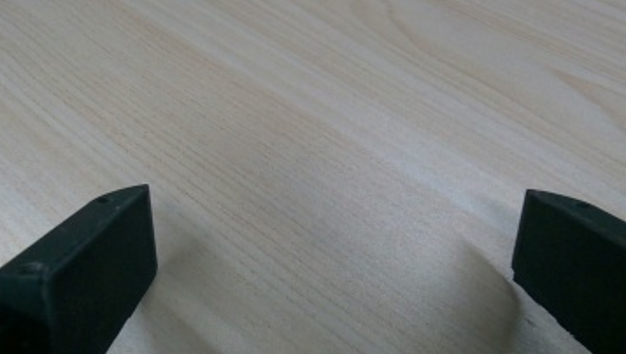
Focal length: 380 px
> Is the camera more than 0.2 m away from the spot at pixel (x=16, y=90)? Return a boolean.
false
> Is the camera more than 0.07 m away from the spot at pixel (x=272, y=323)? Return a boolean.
true
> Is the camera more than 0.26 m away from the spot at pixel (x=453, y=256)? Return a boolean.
false
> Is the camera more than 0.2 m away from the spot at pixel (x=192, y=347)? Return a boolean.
false
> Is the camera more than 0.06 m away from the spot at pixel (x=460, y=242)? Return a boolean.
true
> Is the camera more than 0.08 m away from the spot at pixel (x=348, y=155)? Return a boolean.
true
